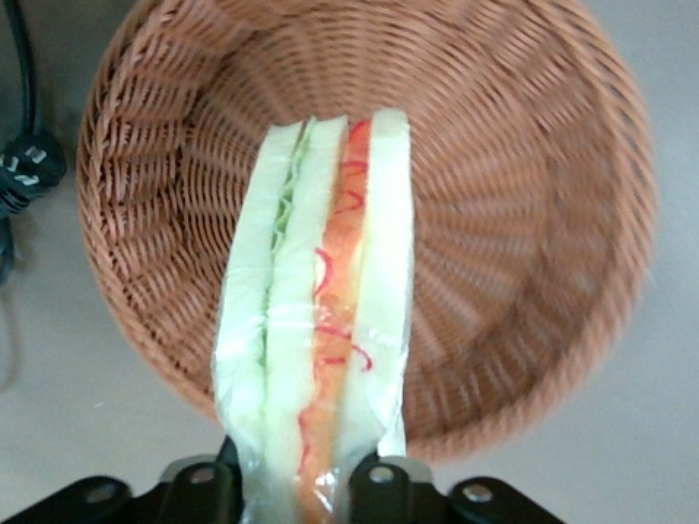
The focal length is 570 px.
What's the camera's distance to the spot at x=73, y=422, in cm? About 42.9 centimeters
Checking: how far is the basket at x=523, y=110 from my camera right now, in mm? About 291 millimeters
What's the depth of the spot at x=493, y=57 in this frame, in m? About 0.284 meters
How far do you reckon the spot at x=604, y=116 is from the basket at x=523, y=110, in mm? About 49 millimeters
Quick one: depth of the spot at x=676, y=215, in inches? About 12.3 inches
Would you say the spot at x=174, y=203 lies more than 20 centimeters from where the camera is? Yes
